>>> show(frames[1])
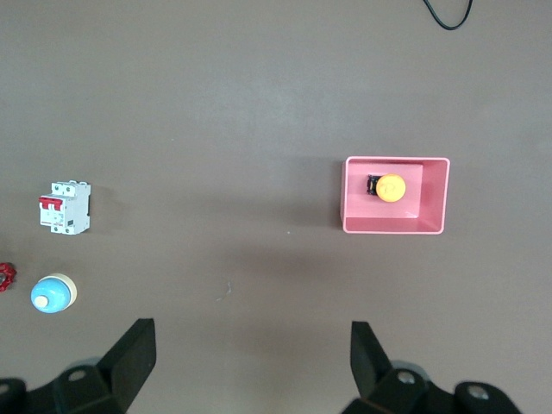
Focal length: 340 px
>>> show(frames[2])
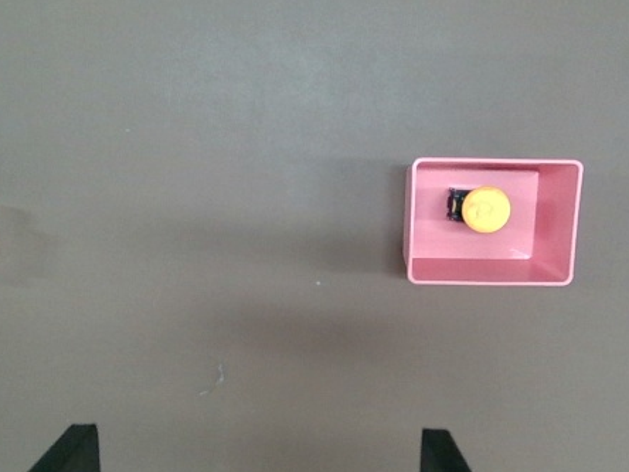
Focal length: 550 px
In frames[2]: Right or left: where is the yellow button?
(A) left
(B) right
B
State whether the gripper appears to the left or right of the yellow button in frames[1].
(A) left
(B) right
A
